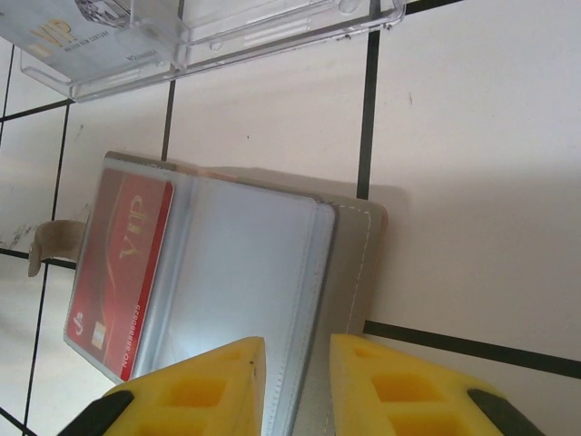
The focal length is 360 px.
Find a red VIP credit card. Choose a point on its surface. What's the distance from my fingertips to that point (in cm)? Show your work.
Where the fingertips would meet: pixel (298, 354), depth ≈ 9.3 cm
Red VIP credit card: pixel (115, 274), depth ≈ 16.1 cm
Ahead = object depth - fingertip depth = 16.1 - 9.3 = 6.8 cm
Right of the fingertips ≈ -8.1 cm
Down from the fingertips ≈ -1.1 cm
Straight-line distance = sqrt(ahead^2 + right^2 + down^2) = sqrt(6.8^2 + (-8.1)^2 + (-1.1)^2) = 10.6 cm
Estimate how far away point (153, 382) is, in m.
0.067
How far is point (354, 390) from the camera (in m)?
0.063
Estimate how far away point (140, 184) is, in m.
0.158
